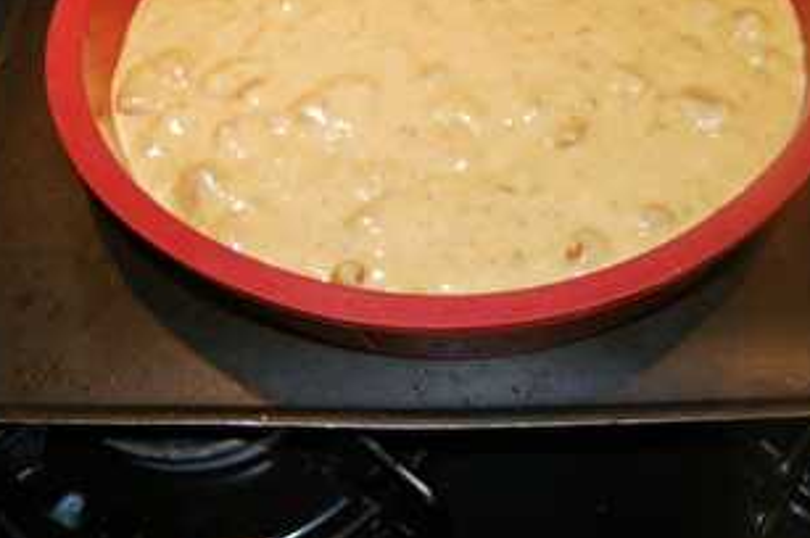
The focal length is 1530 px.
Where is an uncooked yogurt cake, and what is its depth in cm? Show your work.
Pixel: (457, 72)
Opposite edges: (114, 93), (800, 56)
Apparent size = sqrt((800 - 114)^2 + (93 - 56)^2) = 687 px
Actual size: about 26.4 cm
Distance = focal length * actual size / apparent size = 1530 * 26.4 / 687 = 58.8 cm
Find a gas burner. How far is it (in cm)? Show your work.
Pixel: (196, 452)
Opposite edges: (104, 444), (270, 454)
Apparent size = sqrt((270 - 104)^2 + (454 - 444)^2) = 166 px
Actual size: about 5.7 cm
Distance = focal length * actual size / apparent size = 1530 * 5.7 / 166 = 52.5 cm
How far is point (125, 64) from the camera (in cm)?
60.4
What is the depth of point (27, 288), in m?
0.534
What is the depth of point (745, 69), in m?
0.589
